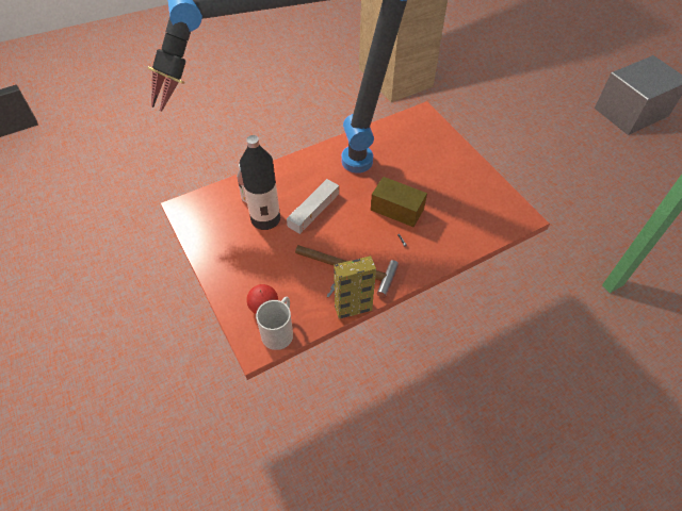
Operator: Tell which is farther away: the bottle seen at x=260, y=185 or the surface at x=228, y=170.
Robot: the surface at x=228, y=170
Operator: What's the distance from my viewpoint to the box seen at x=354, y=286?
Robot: 1.34m
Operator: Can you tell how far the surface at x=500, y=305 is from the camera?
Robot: 2.43m
